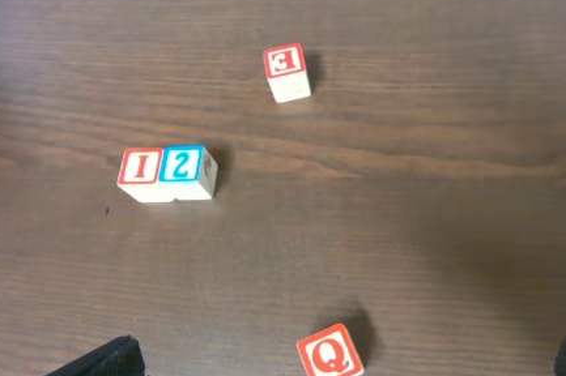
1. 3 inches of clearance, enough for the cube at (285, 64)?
yes
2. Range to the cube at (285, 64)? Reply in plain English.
Depth: 12.8 inches.
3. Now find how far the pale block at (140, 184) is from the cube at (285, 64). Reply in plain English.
Just about 5.5 inches.
